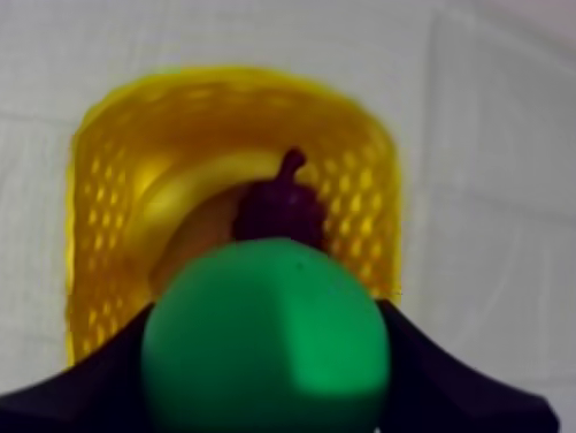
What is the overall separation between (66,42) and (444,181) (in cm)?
32.4

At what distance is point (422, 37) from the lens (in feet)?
1.182

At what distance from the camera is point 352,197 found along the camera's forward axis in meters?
0.268

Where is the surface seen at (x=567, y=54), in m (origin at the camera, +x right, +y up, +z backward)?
(0.313, 0.181, -0.406)

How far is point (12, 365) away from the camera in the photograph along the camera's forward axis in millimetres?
275

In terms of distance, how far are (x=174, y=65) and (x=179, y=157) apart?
8.2cm

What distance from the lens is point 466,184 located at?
36.5 centimetres

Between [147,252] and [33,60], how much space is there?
0.578 ft

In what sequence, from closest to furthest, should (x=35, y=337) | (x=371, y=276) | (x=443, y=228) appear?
(x=371, y=276) → (x=35, y=337) → (x=443, y=228)

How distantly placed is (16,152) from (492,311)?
41.5 cm

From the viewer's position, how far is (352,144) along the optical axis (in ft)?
0.832

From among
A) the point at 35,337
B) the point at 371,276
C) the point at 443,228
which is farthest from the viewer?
the point at 443,228

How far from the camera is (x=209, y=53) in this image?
1.038ft

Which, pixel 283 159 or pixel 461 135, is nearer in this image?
pixel 283 159

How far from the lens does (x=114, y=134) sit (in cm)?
22.1

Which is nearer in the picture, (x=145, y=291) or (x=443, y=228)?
(x=145, y=291)

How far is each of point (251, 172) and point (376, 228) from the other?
0.090m

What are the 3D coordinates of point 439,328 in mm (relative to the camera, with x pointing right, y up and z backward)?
(128, -95, -355)

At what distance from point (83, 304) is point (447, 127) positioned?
0.312 m

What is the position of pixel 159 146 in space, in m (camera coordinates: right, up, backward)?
(-0.079, 0.043, -0.264)

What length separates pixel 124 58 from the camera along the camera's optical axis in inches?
11.88

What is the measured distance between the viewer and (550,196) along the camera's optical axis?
39.0 centimetres

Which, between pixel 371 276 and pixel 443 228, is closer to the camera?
pixel 371 276
